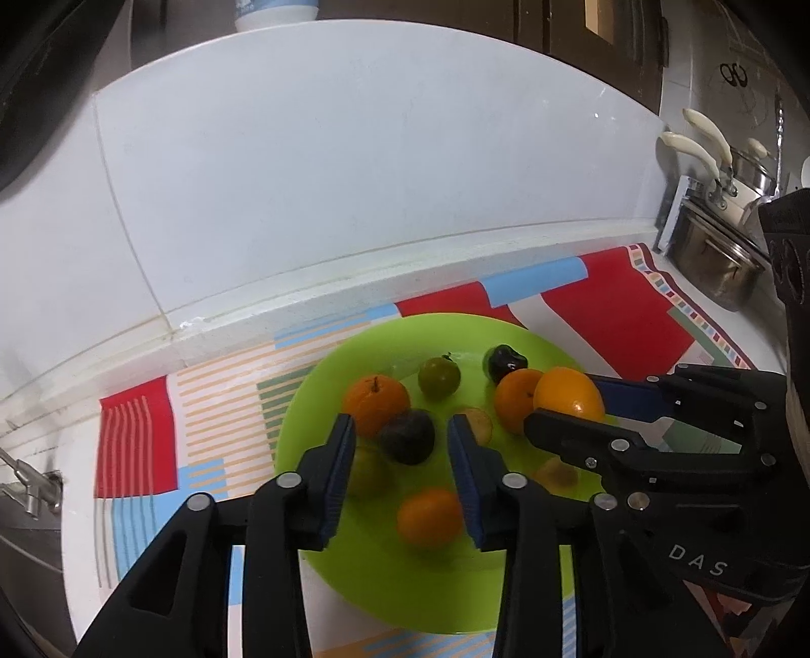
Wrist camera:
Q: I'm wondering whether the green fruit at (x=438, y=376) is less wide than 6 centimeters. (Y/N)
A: Y
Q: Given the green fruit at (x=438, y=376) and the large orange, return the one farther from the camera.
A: the green fruit
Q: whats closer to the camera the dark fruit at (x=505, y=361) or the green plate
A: the green plate
